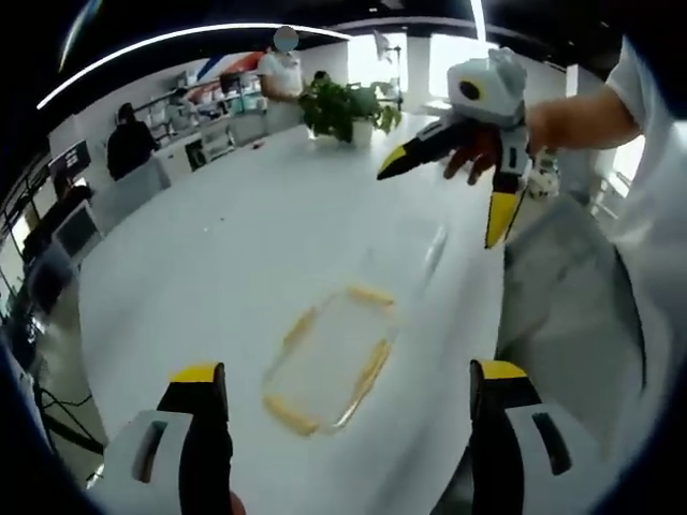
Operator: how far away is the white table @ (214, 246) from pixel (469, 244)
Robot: 0.503 m
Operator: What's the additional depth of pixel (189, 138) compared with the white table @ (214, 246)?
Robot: By about 1.619 m.
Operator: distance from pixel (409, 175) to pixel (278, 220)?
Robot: About 0.386 m, straight-line.
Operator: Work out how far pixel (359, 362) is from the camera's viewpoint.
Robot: That's 0.243 m.
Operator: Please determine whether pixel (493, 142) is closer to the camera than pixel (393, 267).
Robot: yes
